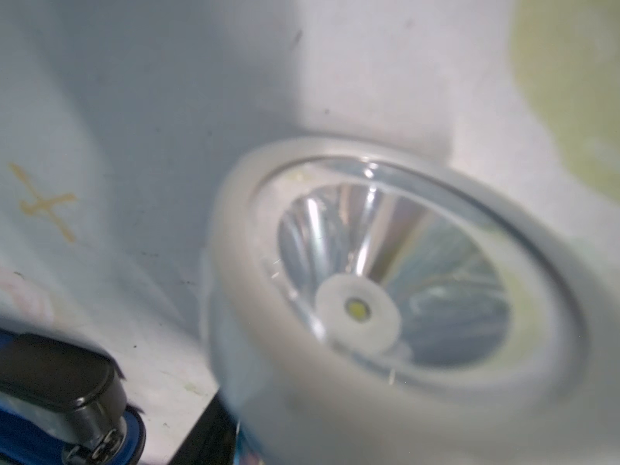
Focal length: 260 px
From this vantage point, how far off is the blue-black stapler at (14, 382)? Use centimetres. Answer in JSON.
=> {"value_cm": 10.1}
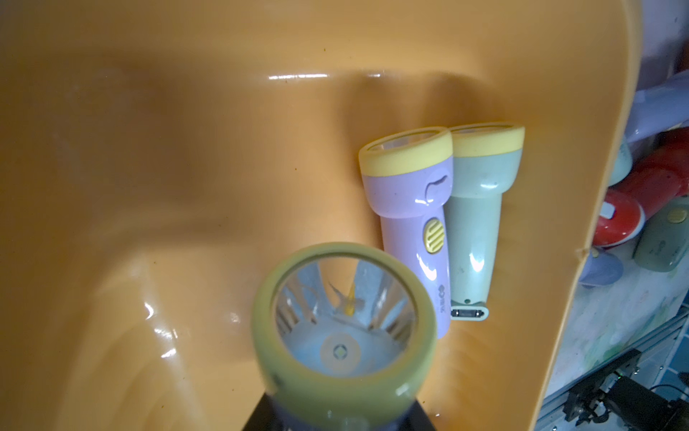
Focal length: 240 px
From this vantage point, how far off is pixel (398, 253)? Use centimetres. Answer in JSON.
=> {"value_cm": 13.7}
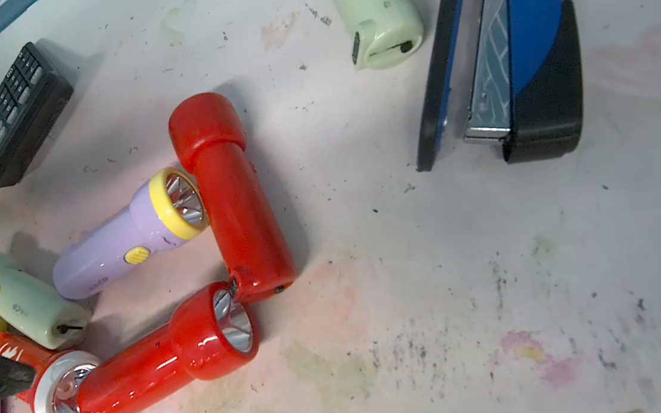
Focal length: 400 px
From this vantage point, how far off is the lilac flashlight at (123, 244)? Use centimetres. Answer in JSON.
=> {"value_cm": 24.3}
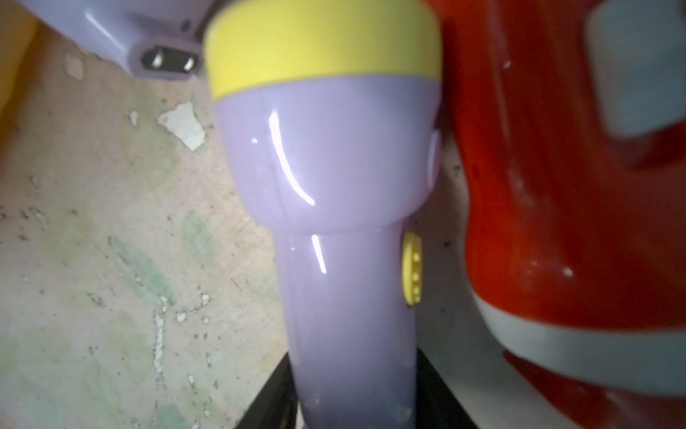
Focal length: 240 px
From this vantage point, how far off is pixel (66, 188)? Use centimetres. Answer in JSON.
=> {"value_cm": 9.4}
